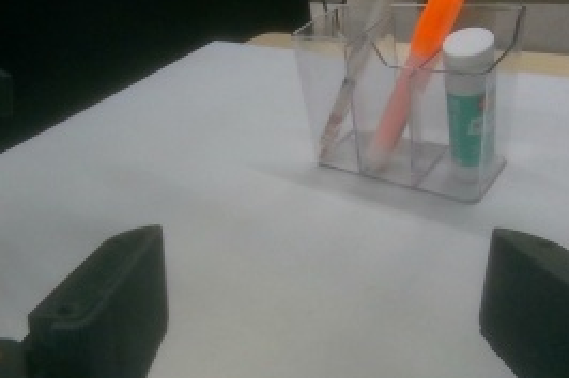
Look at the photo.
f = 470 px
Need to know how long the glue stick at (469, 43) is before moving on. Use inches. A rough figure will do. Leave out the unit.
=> 3
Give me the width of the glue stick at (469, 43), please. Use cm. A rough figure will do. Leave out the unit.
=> 2
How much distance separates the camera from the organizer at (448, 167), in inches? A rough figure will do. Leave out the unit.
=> 11
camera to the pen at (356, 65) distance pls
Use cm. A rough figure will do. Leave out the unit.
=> 28
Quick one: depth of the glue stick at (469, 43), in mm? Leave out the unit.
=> 240
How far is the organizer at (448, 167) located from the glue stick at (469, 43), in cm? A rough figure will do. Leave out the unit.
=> 7
